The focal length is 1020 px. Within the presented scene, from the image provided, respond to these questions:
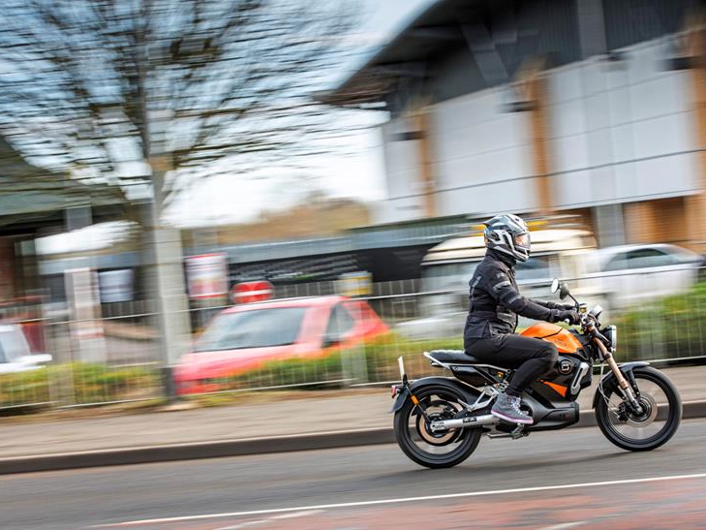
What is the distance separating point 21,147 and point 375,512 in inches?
311

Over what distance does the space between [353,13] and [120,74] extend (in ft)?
9.89

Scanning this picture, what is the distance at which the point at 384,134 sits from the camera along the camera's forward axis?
40102mm

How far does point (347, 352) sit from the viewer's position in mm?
12656

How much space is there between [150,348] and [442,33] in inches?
993

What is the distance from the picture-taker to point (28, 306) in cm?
1345

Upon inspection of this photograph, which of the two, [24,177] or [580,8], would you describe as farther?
[580,8]

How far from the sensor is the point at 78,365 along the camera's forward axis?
13033mm

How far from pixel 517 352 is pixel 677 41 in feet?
78.9

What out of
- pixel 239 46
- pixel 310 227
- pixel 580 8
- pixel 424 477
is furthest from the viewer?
pixel 310 227

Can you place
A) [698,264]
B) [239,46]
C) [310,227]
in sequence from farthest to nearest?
1. [310,227]
2. [698,264]
3. [239,46]

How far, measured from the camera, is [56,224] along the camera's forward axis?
2809cm

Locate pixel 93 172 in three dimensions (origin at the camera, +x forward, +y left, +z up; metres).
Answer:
(12.56, 3.20, 1.13)

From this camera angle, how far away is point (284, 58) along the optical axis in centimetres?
1251

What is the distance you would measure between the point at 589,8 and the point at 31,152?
69.5ft

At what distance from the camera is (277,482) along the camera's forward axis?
26.0 feet

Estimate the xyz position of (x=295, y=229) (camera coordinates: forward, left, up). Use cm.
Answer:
(7416, 415, 260)

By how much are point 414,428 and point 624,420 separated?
1.59 metres

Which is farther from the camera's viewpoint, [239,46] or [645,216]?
[645,216]

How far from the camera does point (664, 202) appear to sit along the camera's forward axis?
31936mm

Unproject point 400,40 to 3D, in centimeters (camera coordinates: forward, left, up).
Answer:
(3335, -155, 733)

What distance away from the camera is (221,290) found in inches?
924

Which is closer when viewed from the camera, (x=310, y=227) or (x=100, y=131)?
(x=100, y=131)
